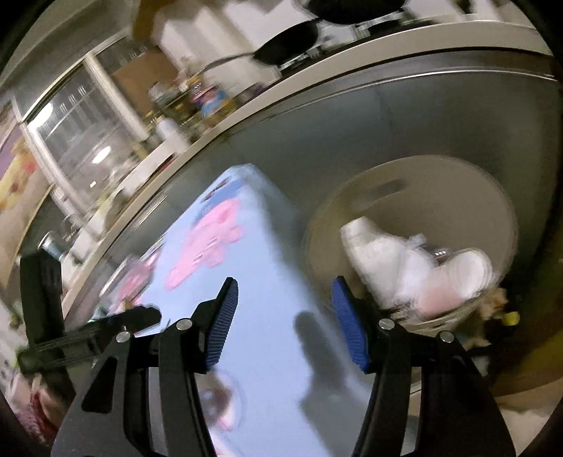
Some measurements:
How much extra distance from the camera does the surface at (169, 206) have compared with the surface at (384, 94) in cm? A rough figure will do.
52 cm

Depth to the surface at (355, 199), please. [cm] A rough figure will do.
27 cm

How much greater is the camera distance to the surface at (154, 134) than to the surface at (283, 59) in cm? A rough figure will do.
58 cm

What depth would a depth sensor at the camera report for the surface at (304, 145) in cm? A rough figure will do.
60 cm

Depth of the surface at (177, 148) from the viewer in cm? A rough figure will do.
97 cm

